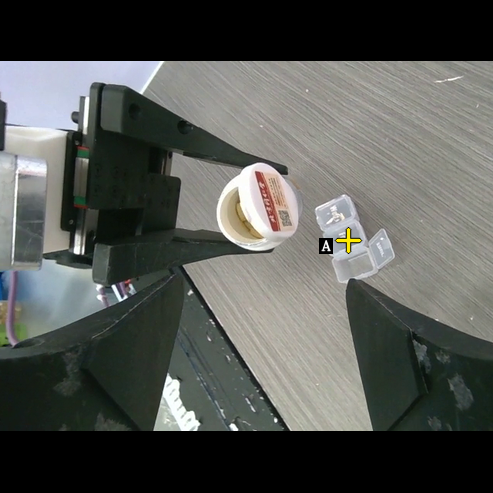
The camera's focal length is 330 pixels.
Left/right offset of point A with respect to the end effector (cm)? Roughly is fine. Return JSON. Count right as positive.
{"right_cm": 8}
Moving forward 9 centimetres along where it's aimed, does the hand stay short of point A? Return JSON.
{"result": true}
